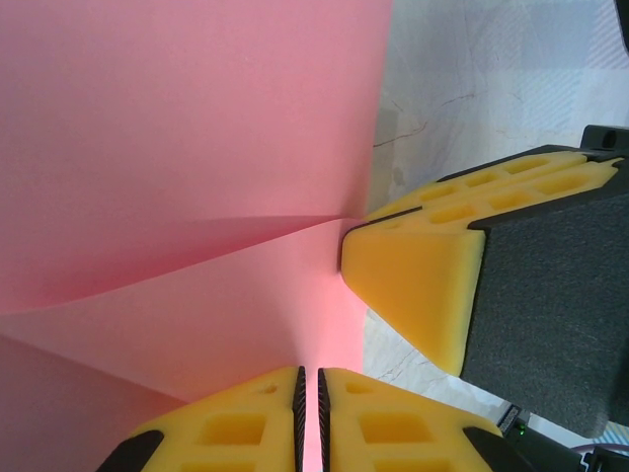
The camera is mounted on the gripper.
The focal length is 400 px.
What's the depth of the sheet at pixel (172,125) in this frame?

around 66 mm

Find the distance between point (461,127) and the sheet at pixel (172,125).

around 116 mm

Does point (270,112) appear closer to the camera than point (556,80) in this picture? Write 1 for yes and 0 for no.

1

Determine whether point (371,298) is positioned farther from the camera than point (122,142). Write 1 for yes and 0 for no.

1

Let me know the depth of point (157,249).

around 70 mm

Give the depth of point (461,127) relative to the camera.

around 149 mm

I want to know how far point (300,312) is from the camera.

around 105 mm

